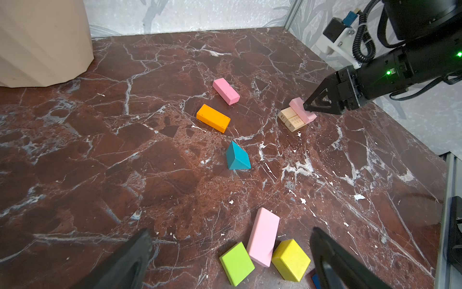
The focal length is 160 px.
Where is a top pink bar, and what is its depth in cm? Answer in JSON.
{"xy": [295, 105], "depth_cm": 36.9}
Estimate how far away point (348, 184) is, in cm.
32.6
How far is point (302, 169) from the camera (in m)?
0.312
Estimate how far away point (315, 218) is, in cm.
26.5
